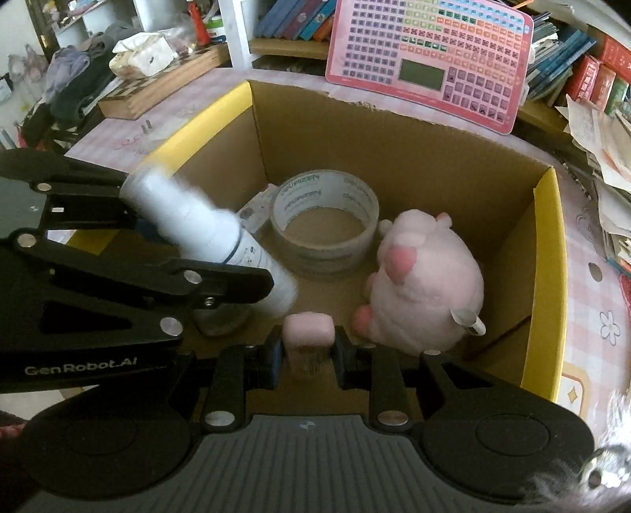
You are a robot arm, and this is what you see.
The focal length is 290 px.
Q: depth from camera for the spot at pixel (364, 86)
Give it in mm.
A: 411 millimeters
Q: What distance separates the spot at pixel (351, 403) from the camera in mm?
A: 182 millimeters
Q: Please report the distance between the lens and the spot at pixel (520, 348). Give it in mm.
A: 110 millimeters
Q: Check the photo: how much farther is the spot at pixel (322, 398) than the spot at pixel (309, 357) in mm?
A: 56 millimeters
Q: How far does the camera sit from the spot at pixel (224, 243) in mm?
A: 121 millimeters
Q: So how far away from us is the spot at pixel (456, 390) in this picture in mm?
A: 61 millimeters
